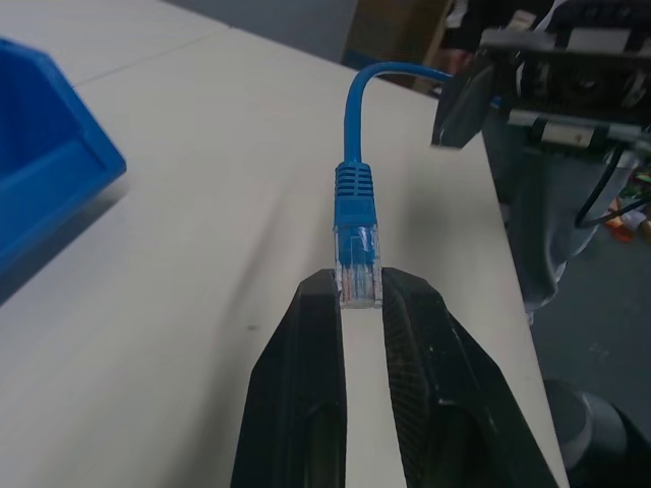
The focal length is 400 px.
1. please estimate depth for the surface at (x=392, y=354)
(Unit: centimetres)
8.0 centimetres
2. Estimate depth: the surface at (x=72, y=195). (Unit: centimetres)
18.5 centimetres
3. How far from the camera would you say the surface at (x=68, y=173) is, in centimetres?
18.6 centimetres
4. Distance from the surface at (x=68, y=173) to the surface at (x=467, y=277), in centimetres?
24.9 centimetres
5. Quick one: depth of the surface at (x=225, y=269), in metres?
0.222 metres
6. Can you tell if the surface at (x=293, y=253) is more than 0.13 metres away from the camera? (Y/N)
Y
